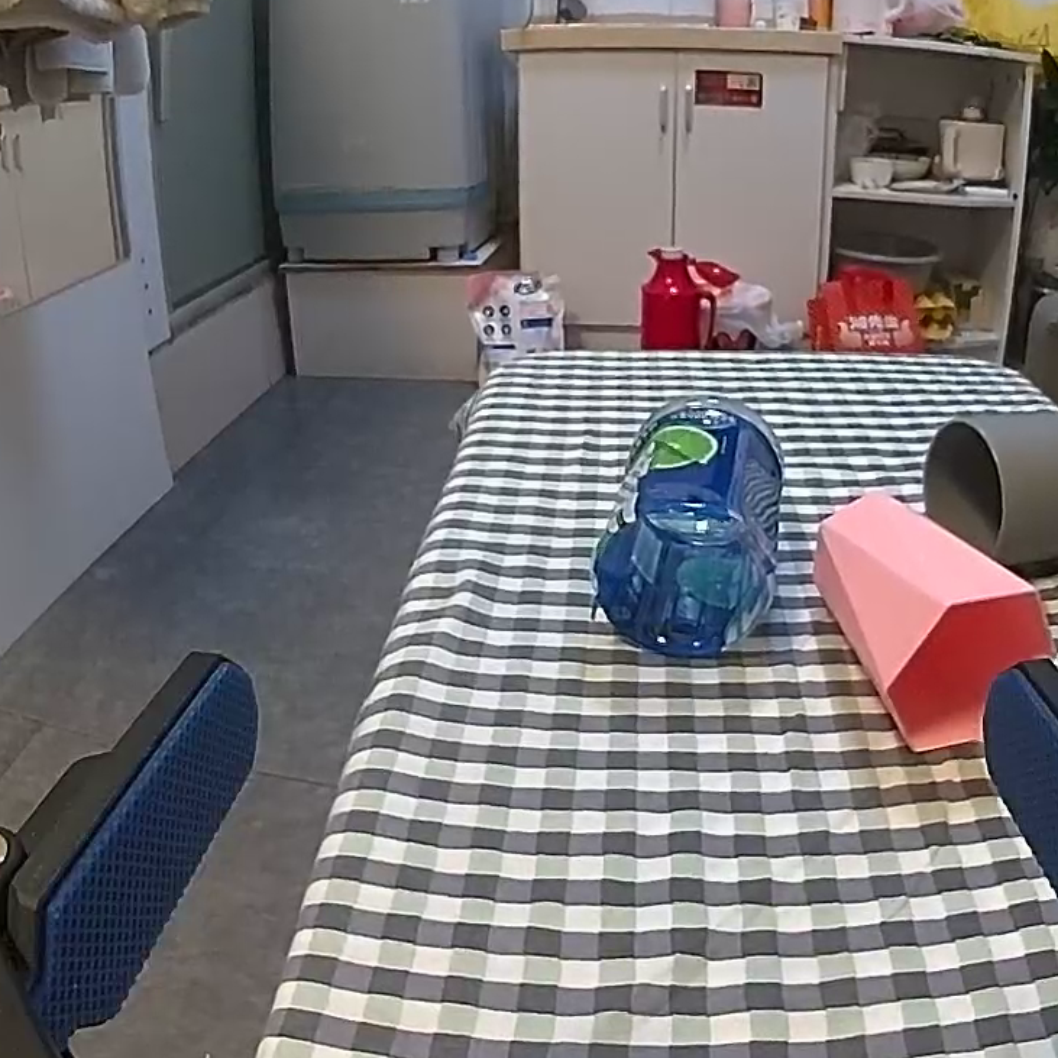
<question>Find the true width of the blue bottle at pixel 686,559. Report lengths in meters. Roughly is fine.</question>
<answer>0.06</answer>
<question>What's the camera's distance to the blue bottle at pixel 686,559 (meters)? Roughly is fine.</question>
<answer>0.31</answer>
